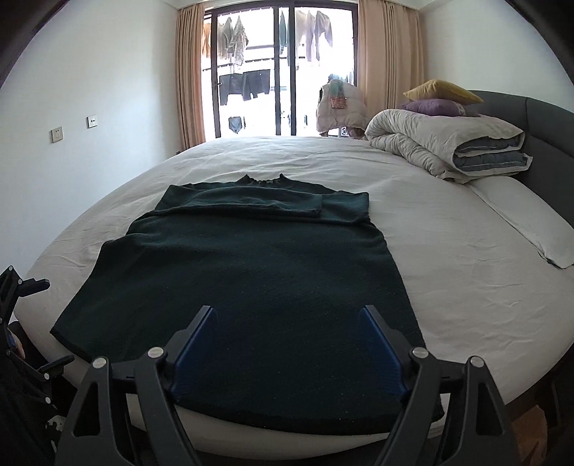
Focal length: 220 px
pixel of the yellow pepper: Yellow pepper not found.
range to the point at 334,156 (millimetres): 950
bed pixel: 448,244
sensor-to-dark green sweater at 251,272 distance (millimetres): 298
